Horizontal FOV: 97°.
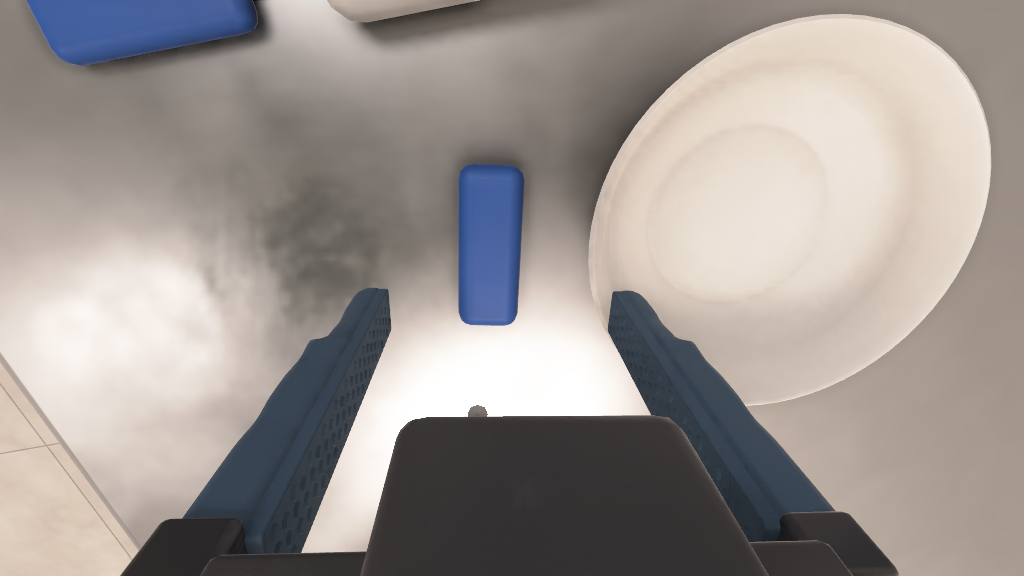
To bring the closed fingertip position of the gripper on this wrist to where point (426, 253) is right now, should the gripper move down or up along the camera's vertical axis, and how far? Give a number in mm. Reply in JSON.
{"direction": "up", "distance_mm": 25}

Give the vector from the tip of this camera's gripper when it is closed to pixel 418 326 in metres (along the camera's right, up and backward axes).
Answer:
(-0.046, -0.012, -0.072)

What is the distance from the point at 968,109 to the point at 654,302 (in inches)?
5.33

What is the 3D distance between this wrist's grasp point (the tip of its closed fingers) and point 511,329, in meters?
0.077

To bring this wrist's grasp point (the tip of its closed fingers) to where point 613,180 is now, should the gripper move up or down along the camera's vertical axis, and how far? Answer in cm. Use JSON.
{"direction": "up", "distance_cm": 4.9}

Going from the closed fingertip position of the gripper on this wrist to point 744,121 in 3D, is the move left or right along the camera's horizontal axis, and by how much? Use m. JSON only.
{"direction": "right", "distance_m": 0.106}

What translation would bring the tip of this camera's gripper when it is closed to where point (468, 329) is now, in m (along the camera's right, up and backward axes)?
(-0.019, -0.014, -0.074)

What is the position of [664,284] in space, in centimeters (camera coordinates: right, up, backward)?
(7.7, 0.2, -22.9)

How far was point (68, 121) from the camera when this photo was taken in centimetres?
19.4

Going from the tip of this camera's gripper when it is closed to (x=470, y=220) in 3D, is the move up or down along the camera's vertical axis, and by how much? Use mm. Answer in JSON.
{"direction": "up", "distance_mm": 39}

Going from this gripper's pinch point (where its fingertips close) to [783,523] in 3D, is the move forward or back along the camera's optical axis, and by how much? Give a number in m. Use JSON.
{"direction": "back", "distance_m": 0.093}

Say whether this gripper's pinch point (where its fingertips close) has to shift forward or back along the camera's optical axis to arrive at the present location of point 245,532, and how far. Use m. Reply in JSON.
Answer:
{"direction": "back", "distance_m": 0.097}

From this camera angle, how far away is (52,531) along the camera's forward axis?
1.510 metres

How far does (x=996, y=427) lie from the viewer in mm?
288

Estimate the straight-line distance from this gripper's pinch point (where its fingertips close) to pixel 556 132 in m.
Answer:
0.090

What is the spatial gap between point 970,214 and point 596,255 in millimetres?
153

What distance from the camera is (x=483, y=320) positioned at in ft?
0.740

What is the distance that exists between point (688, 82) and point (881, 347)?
0.500 ft

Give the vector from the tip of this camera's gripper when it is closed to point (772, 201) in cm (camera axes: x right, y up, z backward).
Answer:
(12.7, 4.9, -4.7)

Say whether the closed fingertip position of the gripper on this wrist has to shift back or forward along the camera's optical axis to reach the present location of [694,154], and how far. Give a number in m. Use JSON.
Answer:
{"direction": "forward", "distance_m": 0.037}
